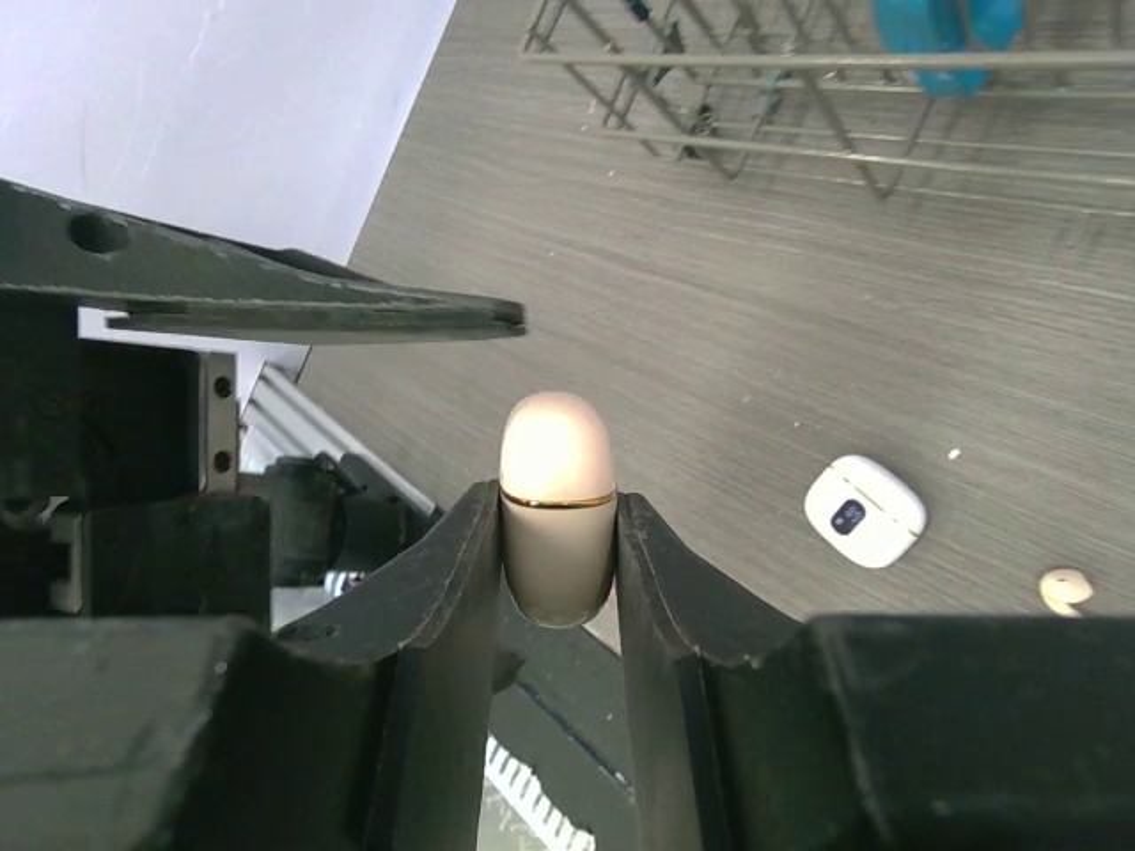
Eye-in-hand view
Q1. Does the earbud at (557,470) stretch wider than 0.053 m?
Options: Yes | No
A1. No

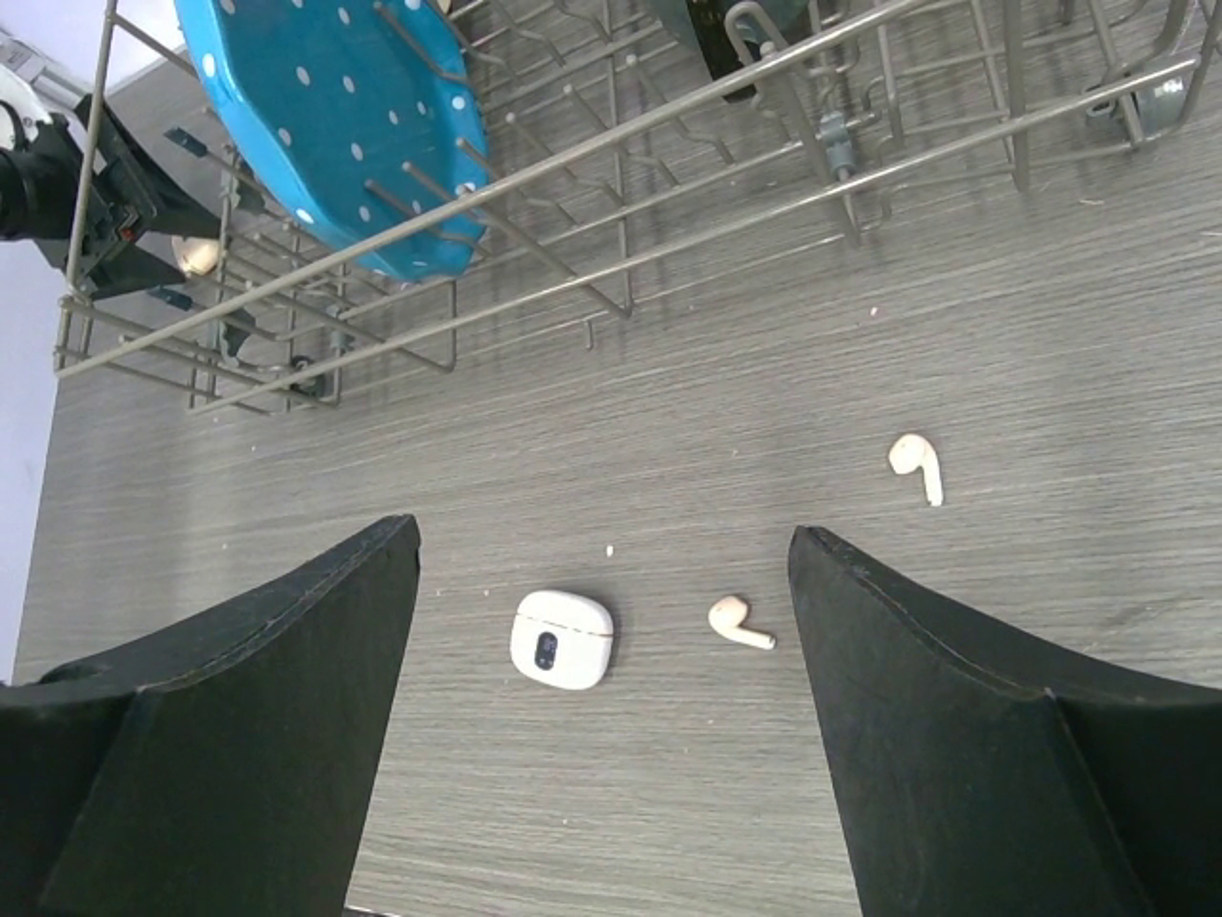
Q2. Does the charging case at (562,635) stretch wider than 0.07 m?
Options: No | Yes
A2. No

